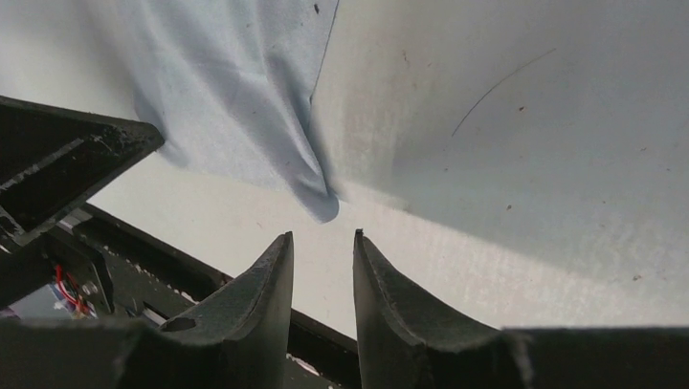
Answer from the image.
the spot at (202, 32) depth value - 176 mm
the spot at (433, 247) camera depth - 161 mm
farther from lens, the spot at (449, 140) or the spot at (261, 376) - the spot at (449, 140)
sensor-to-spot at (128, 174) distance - 263 mm
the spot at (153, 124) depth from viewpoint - 225 mm
